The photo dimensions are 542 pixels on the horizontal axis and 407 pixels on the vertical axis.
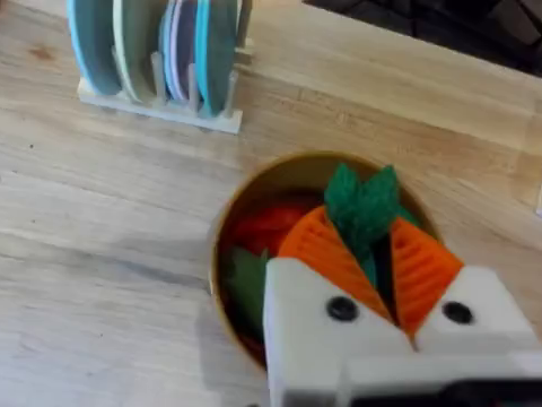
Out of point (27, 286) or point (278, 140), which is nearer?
point (27, 286)

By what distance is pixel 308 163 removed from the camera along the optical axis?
9.89 inches

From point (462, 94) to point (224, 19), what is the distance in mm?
252

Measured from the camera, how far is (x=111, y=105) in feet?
1.057

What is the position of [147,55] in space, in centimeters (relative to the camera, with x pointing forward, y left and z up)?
(27.4, 8.3, 9.9)

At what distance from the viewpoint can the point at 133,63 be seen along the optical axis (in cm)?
25.8

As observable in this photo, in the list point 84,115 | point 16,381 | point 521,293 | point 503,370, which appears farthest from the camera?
point 521,293

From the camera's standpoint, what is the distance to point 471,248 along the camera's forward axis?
36.0 centimetres

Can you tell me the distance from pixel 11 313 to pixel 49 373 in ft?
0.158

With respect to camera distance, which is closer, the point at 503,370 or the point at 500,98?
the point at 503,370

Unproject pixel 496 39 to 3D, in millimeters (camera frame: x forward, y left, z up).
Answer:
(1408, -754, 550)

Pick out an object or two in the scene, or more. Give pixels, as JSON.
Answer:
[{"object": "vegetable", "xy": [363, 209]}, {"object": "bucket", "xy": [237, 221]}]

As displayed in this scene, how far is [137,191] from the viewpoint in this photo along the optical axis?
0.314 m

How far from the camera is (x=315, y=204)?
27.7 cm

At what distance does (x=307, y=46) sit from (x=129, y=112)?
0.172 metres

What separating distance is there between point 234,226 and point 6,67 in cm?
23.1

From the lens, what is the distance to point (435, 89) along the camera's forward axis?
397mm

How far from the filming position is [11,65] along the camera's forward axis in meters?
0.320
